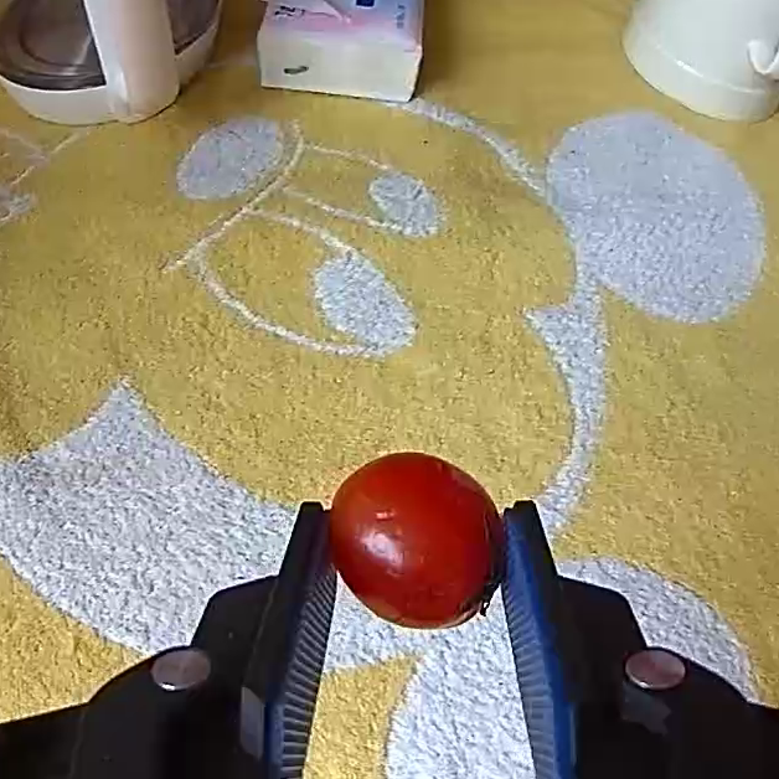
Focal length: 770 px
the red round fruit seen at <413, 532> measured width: 26 millimeters
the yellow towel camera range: 311 millimeters
